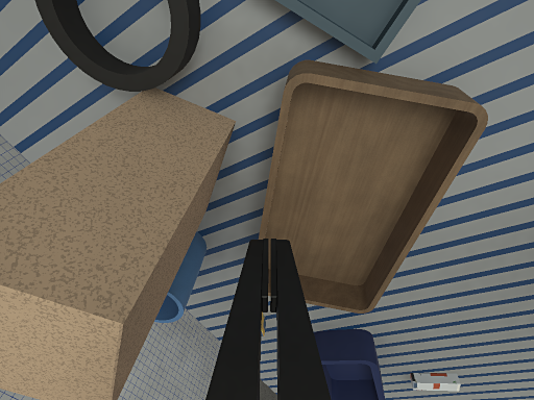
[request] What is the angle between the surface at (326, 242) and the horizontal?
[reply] 0°
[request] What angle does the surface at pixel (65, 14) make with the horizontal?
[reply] 90°
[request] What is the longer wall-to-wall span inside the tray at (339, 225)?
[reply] 212 millimeters
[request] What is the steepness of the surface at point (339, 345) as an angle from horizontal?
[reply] 90°
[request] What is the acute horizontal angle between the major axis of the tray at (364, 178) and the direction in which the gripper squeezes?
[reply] 82°
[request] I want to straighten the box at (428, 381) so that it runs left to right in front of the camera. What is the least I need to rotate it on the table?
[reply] 15°
